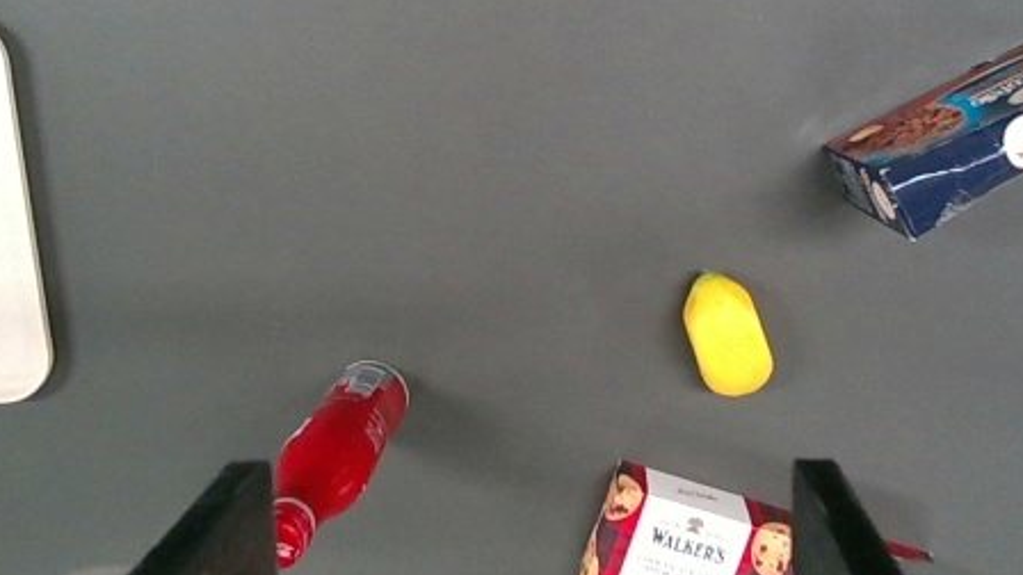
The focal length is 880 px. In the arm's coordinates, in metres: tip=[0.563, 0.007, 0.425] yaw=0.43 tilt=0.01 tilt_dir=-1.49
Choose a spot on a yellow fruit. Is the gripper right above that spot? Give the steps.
Yellow fruit: pixel (722, 327)
Spot straight below the gripper: (569, 166)
Gap right in the picture ~ 0.096 m
Gap up in the picture ~ -0.100 m
Picture right, in the arm's axes = (cos(yaw), sin(yaw)) = (cos(0.43), sin(0.43)) = (0.909, 0.417)
Picture up, in the arm's axes = (-sin(yaw), cos(yaw)) = (-0.417, 0.909)
Move = gap right * picture right + gap up * picture up = 0.096 * (0.909, 0.417) + (-0.100) * (-0.417, 0.909) = (0.129, -0.051) m
Goal = tip + move = (0.563, 0.007) + (0.129, -0.051) = (0.692, -0.044) m
Length of the move = sqrt(0.129**2 + (-0.051)**2) = 0.139 m
Lined up (within 0.02 m)? 0.139 >= 0.02, so no
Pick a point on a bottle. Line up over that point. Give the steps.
Bottle: pixel (332, 452)
Spot straight below the gripper: (569, 166)
Gap right in the picture ~ -0.134 m
Gap up in the picture ~ -0.145 m
Picture right, in the arm's axes = (cos(yaw), sin(yaw)) = (cos(0.43), sin(0.43)) = (0.909, 0.417)
Picture up, in the arm's axes = (-sin(yaw), cos(yaw)) = (-0.417, 0.909)
Move = gap right * picture right + gap up * picture up = -0.134 * (0.909, 0.417) + (-0.145) * (-0.417, 0.909) = (-0.061, -0.188) m
Goal = tip + move = (0.563, 0.007) + (-0.061, -0.188) = (0.502, -0.181) m
Length of the move = sqrt((-0.061)**2 + (-0.188)**2) = 0.198 m
Lined up already (within 0.02 m)? 0.198 >= 0.02, so no
